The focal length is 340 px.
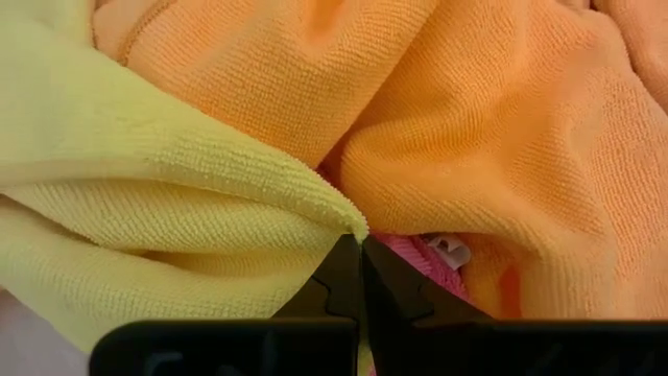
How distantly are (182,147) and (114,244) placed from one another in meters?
0.042

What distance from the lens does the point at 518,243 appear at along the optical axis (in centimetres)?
12.2

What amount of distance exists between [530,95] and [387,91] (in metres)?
0.062

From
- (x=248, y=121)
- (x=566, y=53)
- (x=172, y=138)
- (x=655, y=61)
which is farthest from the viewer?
(x=655, y=61)

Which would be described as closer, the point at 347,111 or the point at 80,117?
the point at 80,117

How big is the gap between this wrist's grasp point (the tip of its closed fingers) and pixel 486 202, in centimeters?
4.9

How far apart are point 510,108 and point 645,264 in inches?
3.41

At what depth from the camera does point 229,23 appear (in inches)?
4.70

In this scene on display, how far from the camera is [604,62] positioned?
0.148 meters

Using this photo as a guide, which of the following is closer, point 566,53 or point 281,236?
point 281,236

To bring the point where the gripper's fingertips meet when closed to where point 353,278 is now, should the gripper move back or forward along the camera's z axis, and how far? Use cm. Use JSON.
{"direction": "back", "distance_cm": 3.4}

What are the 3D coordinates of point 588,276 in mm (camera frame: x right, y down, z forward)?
(90, 31, 118)

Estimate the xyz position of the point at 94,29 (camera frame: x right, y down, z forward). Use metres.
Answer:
(-0.092, -0.062, 0.130)

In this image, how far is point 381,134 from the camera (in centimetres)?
13.9

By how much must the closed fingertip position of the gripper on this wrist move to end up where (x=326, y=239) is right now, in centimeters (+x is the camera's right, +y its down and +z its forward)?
(-1.3, -0.2, 0.4)

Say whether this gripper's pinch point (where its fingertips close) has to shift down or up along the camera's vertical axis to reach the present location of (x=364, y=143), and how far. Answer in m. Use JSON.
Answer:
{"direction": "up", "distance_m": 0.037}

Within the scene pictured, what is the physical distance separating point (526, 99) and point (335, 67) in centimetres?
8.8

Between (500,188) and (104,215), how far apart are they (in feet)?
0.450

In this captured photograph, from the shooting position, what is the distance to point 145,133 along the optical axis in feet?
0.327

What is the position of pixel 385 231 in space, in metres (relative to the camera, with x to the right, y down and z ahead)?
(0.021, 0.017, 0.135)

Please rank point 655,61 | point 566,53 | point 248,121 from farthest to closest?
point 655,61
point 566,53
point 248,121

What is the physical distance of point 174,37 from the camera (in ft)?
0.387

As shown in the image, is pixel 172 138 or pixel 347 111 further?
pixel 347 111

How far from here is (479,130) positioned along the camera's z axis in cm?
14.0

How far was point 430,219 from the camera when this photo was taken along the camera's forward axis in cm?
12.5

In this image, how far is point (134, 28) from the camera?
4.75 inches

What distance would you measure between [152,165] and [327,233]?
57 millimetres
